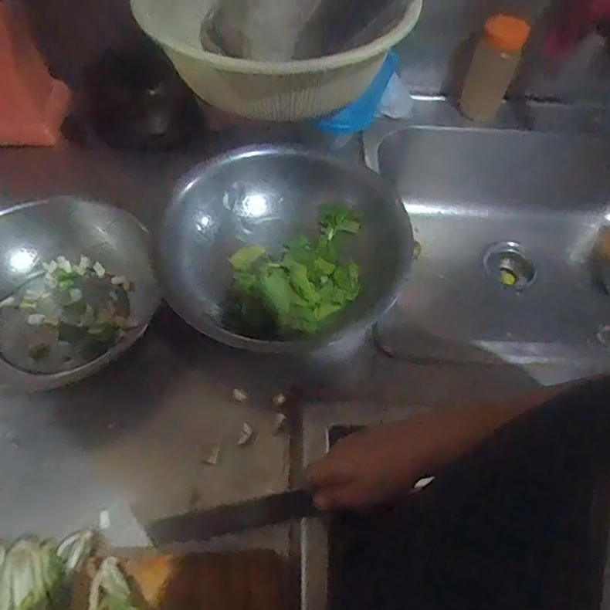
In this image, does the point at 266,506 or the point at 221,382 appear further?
the point at 221,382

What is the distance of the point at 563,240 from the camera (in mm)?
974

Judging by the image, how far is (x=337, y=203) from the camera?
670 mm

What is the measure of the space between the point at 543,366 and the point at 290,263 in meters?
0.346

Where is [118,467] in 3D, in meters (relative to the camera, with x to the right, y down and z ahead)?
(-0.205, 0.179, 0.527)

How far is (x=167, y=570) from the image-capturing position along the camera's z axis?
43.9cm

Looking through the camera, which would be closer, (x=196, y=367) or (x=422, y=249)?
(x=196, y=367)

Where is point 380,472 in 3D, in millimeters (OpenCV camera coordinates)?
(61, 135, 385)

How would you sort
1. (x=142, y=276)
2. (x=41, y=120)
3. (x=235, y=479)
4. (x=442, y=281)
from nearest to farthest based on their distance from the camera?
(x=235, y=479) → (x=142, y=276) → (x=41, y=120) → (x=442, y=281)

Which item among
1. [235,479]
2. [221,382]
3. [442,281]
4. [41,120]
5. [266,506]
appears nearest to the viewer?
[266,506]

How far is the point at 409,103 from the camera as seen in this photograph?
814 mm

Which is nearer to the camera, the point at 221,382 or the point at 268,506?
the point at 268,506

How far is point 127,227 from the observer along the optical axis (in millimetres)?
617

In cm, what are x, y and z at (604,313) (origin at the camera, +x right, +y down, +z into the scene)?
(58.2, 1.6, 92.9)

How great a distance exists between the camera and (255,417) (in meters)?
0.551

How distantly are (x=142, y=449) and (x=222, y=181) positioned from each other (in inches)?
14.23

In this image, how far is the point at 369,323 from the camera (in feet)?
1.986

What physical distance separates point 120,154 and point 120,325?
35.1 cm

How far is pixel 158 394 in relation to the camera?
0.575 m

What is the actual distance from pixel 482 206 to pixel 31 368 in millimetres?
847

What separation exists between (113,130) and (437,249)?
24.55 inches

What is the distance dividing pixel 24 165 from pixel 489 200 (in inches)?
34.28

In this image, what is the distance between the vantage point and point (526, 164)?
36.41 inches
